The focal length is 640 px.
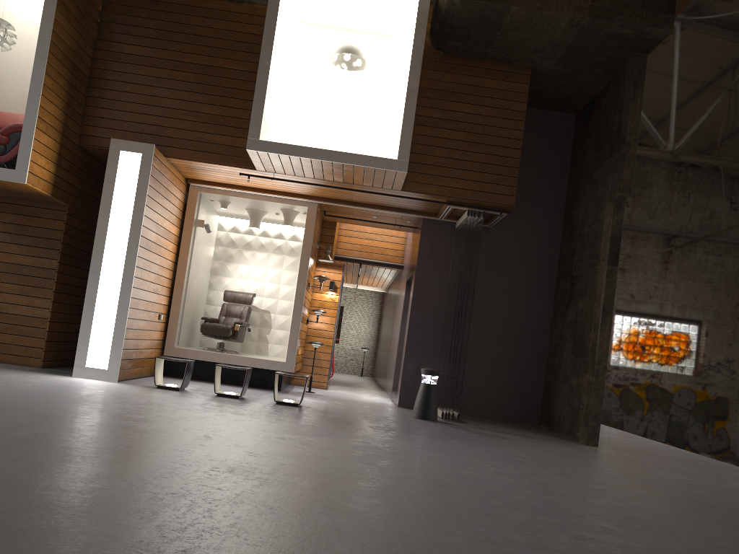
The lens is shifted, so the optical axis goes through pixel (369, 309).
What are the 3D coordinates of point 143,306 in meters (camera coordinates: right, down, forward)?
(-3.07, -0.03, 8.70)

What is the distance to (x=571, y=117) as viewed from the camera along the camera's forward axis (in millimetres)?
10414

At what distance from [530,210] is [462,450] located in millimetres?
5367

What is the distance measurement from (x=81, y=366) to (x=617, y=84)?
26.3 ft

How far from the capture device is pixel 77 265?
9178mm

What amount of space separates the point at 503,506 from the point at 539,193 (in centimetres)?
734

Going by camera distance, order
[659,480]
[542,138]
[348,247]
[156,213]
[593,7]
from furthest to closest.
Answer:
[348,247]
[542,138]
[156,213]
[593,7]
[659,480]

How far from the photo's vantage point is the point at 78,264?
9195 millimetres

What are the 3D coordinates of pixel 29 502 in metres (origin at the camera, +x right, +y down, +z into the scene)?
(-1.46, 0.83, 2.76)

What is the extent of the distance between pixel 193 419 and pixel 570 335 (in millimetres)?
5711

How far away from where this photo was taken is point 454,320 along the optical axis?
8975 mm

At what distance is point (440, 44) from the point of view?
8767 millimetres

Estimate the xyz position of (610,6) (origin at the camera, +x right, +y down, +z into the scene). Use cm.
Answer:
(286, -359, 759)

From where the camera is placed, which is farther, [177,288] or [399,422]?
[177,288]

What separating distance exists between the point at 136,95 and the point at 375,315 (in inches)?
462

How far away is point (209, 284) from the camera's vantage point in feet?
37.9

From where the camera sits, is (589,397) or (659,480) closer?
(659,480)

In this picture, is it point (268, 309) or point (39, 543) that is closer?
point (39, 543)

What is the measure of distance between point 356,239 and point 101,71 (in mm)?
5858

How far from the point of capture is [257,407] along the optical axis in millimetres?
7367

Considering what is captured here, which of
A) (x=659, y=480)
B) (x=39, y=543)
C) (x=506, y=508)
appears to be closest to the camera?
(x=39, y=543)

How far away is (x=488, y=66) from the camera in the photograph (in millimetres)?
8960

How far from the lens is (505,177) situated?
29.1 feet
